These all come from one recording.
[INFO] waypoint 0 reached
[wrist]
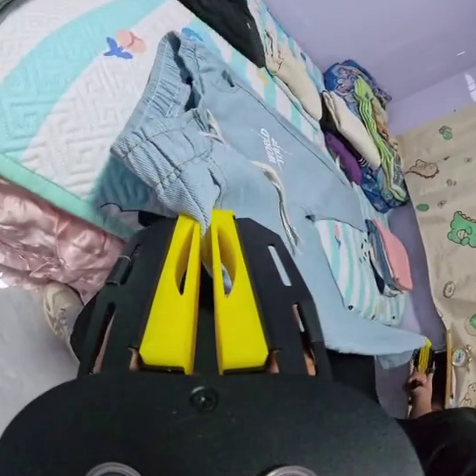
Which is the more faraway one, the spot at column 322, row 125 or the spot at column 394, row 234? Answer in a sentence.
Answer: When the spot at column 322, row 125 and the spot at column 394, row 234 are compared by camera distance, the farther is the spot at column 394, row 234.
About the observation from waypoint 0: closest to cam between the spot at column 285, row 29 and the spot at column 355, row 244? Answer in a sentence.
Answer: The spot at column 285, row 29 and the spot at column 355, row 244 differ in depth, and the closer of them is the spot at column 355, row 244.
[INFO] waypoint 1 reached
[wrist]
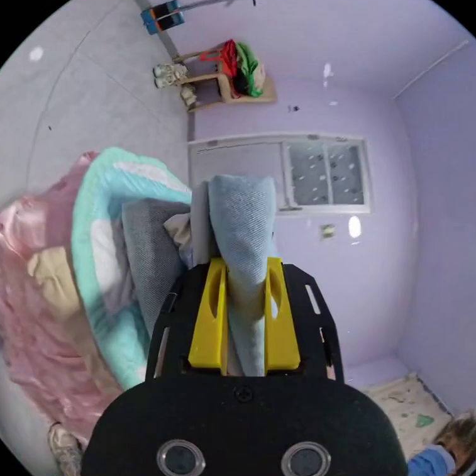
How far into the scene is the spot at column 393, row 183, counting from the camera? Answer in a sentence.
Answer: In camera coordinates, the spot at column 393, row 183 has a depth of 190.7 cm.
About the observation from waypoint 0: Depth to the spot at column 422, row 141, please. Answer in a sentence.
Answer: Along the camera's viewing axis, the spot at column 422, row 141 is 163.6 cm out.
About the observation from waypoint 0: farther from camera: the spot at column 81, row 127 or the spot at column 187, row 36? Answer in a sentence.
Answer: Measured from the camera, the farther of the spot at column 81, row 127 and the spot at column 187, row 36 is the spot at column 187, row 36.
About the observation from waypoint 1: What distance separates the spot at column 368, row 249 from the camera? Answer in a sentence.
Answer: Along the camera's viewing axis, the spot at column 368, row 249 is 201.6 cm out.
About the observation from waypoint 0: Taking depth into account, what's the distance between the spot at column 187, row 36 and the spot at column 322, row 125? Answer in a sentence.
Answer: The distance separating the spot at column 187, row 36 and the spot at column 322, row 125 is roughly 82.2 cm.
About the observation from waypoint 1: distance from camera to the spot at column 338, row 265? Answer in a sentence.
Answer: The range from the camera to the spot at column 338, row 265 is 206.4 cm.
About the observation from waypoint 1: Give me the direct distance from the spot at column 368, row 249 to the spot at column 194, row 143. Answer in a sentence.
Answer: The Euclidean distance from the spot at column 368, row 249 to the spot at column 194, row 143 measures 272.4 cm.
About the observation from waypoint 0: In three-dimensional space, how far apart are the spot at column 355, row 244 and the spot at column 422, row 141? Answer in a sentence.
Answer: The Euclidean distance from the spot at column 355, row 244 to the spot at column 422, row 141 measures 140.1 cm.
